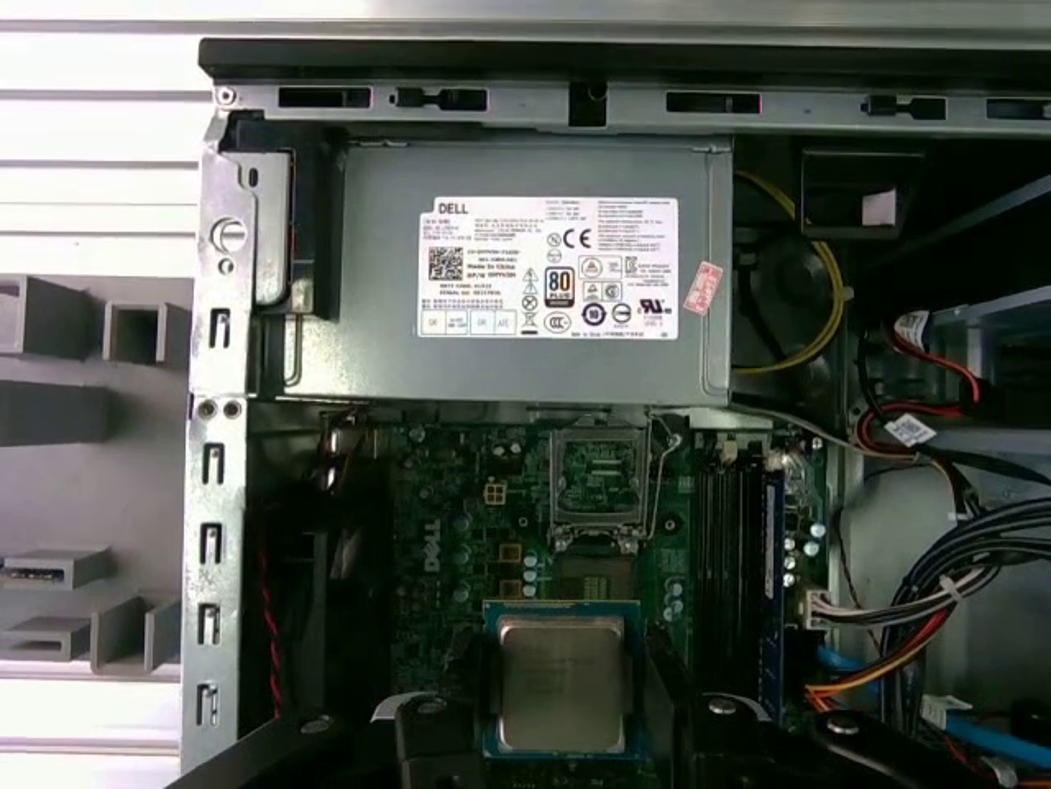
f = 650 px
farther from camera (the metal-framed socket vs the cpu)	the metal-framed socket
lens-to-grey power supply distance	0.194 metres
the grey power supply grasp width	0.105 metres
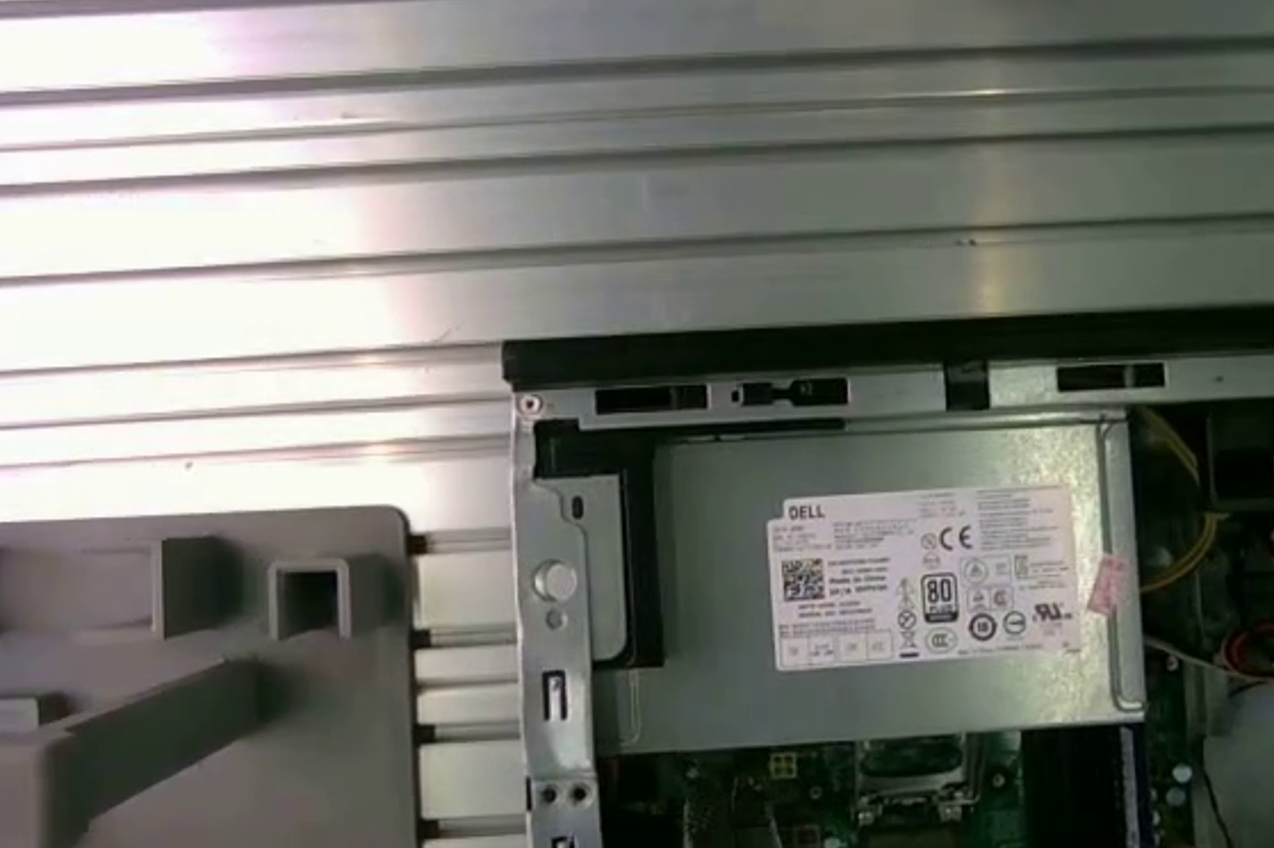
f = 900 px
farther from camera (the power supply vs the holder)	the holder
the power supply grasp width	0.077 metres
